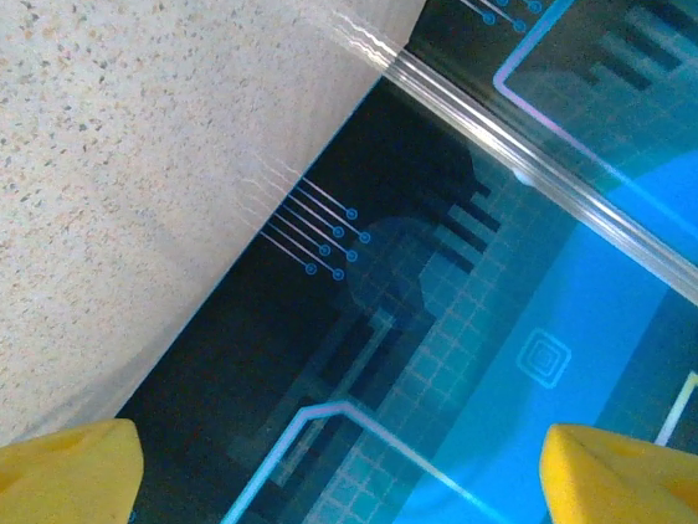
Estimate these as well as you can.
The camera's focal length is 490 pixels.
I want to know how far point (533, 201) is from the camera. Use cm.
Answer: The z-distance from the camera to point (533, 201) is 82.7 centimetres.
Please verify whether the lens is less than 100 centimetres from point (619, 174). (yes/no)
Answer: Yes
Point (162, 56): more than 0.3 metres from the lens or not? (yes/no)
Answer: No
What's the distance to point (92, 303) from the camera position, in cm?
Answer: Along the camera's viewing axis, point (92, 303) is 30.3 centimetres out.
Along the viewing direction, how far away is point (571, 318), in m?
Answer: Point (571, 318) sits 0.799 metres from the camera.
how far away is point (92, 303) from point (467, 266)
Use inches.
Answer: The 3D distance between point (467, 266) and point (92, 303) comes to 23.7 inches.
